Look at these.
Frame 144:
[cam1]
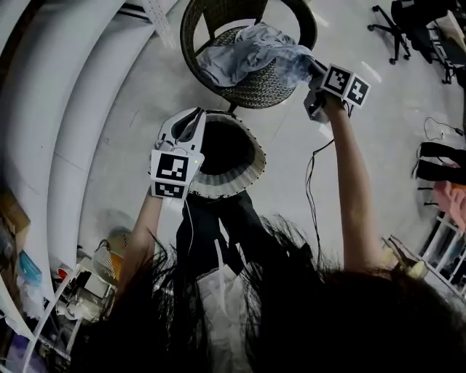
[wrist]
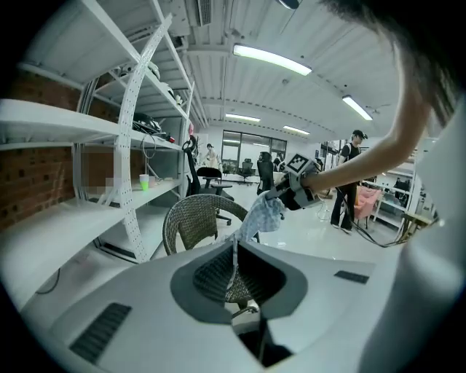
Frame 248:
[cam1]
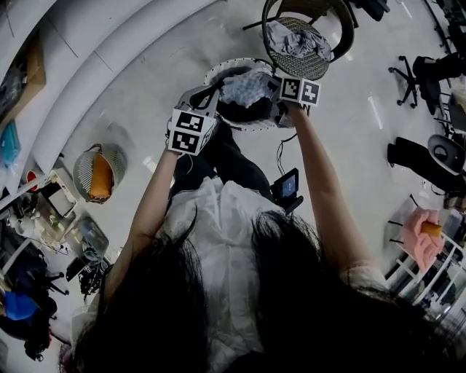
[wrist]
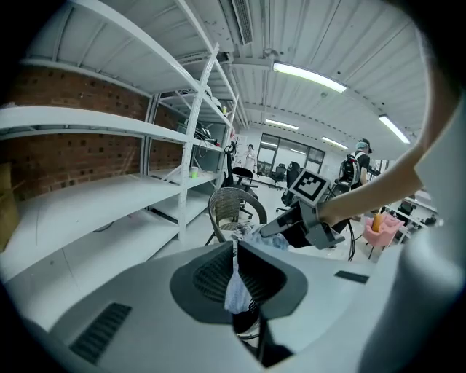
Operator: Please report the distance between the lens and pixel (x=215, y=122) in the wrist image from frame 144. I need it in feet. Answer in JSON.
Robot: {"value_ft": 14.8}
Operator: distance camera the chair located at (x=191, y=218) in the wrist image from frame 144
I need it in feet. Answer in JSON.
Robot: {"value_ft": 1.8}
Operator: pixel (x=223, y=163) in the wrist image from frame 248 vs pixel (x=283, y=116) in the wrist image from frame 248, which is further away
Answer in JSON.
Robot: {"value": "pixel (x=283, y=116) in the wrist image from frame 248"}
